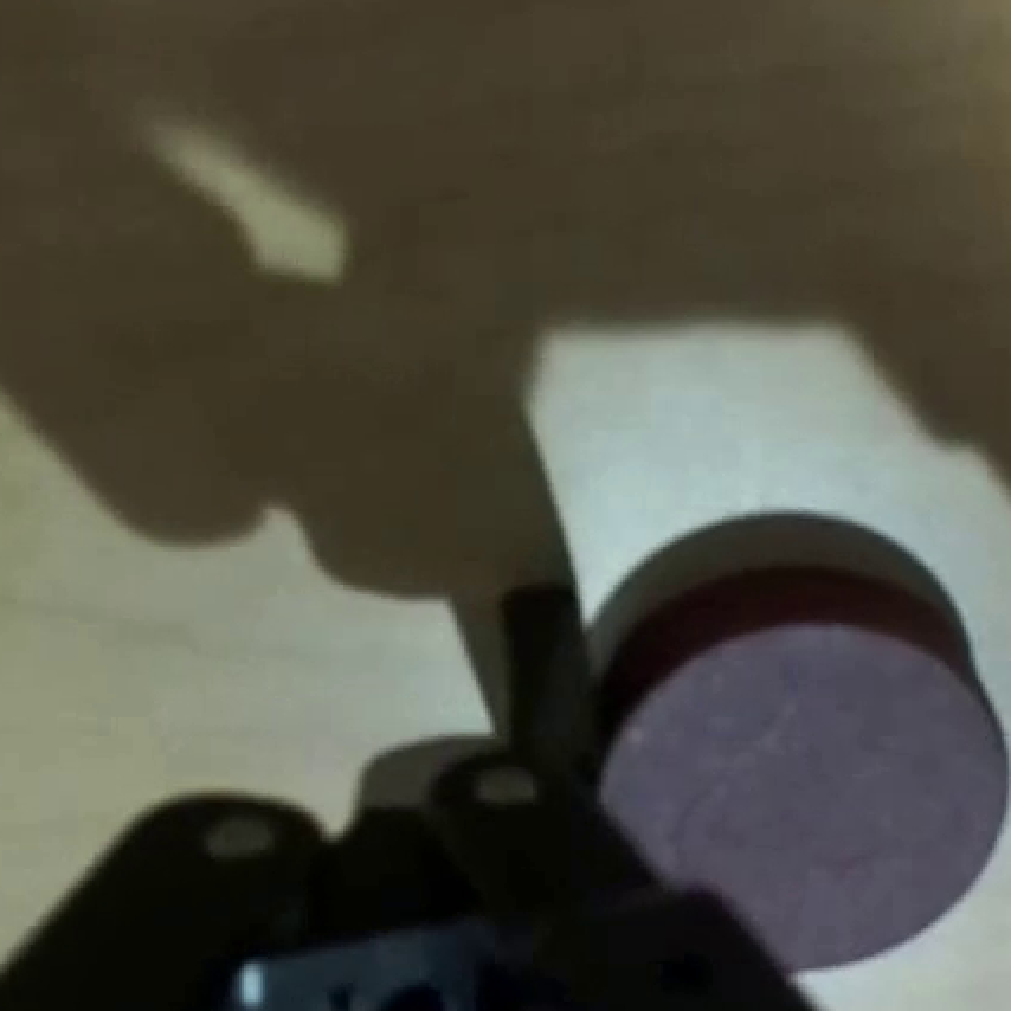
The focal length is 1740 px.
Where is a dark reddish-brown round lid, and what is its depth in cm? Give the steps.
Location: (801, 725)
Endpoints: (725, 578), (879, 949)
Size in the image = √((879 - 725)² + (949 - 578)²) = 402 px
True size ≈ 3.6 cm
Distance from the camera = focal length · true size / size in the image = 1740 · 3.6 / 402 = 15.6 cm
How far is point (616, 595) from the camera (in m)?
0.168
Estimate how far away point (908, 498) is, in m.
0.166
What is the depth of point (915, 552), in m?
0.169
